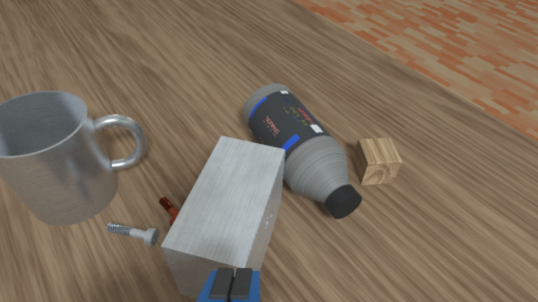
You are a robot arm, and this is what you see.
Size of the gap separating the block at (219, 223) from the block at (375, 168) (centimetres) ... 8.6
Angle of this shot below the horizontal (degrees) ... 46
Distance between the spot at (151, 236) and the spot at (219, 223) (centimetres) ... 9.2
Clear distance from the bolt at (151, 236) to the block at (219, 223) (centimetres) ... 3.8
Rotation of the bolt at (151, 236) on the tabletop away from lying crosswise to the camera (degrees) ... 14
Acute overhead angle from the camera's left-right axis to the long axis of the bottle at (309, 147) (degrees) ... 63
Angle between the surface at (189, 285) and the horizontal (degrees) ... 90
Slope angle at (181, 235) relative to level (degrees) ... 0
